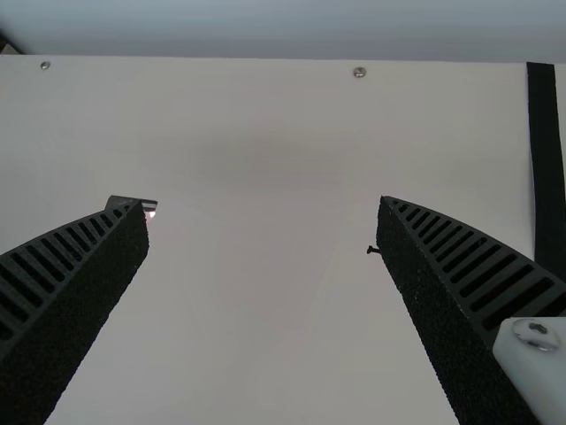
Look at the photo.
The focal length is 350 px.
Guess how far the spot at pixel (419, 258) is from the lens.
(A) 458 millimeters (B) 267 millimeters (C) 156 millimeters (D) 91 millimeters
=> (D)
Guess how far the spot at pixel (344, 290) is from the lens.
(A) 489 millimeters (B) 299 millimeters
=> (B)
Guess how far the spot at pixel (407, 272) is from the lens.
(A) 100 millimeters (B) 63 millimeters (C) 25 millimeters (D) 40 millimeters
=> (A)
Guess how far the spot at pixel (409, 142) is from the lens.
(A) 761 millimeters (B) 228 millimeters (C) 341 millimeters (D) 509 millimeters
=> (C)
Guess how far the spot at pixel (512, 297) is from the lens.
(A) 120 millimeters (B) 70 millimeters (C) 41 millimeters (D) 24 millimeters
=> (B)
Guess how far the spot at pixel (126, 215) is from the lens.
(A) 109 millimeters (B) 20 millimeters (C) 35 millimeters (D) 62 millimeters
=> (A)
